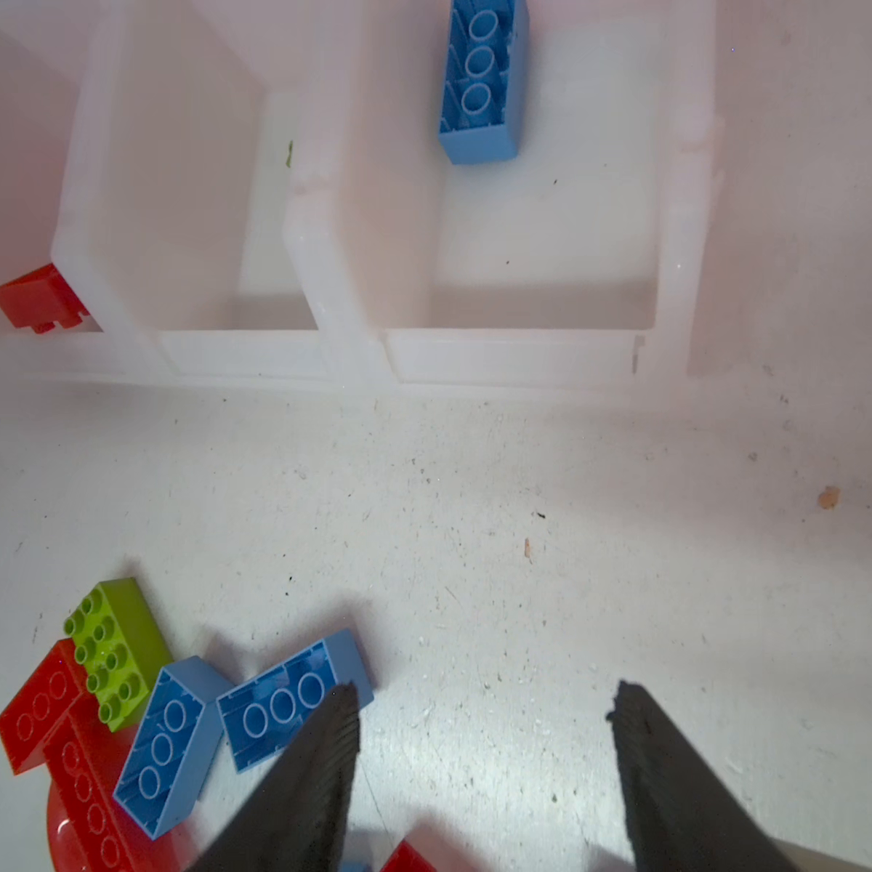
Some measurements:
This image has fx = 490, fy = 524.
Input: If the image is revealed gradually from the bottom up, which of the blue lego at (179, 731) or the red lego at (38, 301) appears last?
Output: The red lego.
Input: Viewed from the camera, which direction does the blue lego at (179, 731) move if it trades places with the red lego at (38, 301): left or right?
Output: Left.
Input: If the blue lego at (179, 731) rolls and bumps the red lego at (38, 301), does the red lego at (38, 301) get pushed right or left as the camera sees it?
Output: Left.
